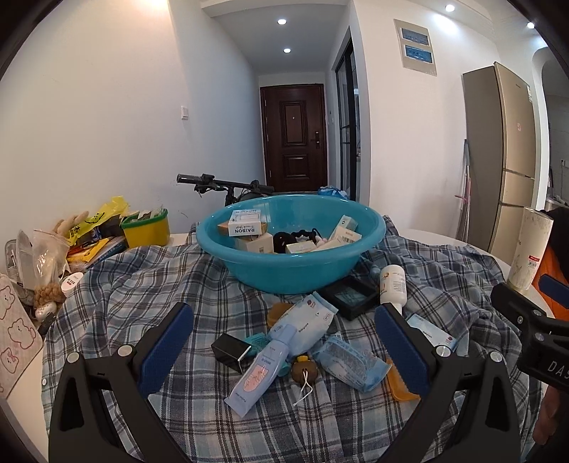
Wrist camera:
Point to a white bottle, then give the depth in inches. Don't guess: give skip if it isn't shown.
x=392, y=284, 10.5 inches
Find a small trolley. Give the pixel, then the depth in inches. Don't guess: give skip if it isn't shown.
skip
